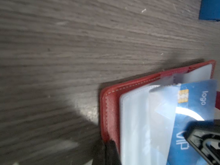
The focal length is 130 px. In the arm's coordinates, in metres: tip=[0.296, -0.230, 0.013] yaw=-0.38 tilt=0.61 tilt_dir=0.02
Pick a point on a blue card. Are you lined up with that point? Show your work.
Blue card: pixel (198, 101)
Going straight down, the gripper lands at: (100, 148)
Offset right in the picture ≈ 0.071 m
Offset up in the picture ≈ 0.027 m
Picture right, in the arm's axes = (cos(yaw), sin(yaw)) = (cos(-0.38), sin(-0.38)) = (0.929, -0.371)
Picture up, in the arm's axes = (-sin(yaw), cos(yaw)) = (0.371, 0.929)
Move = offset right × picture right + offset up × picture up = 0.071 × (0.929, -0.371) + 0.027 × (0.371, 0.929) = (0.076, -0.001) m
Goal = tip + move = (0.296, -0.230) + (0.076, -0.001) = (0.372, -0.231) m
Distance to move = √(0.076² + (-0.001)²) = 0.076 m
Lined up (within 0.02 m)? 0.076 ≥ 0.02, so no
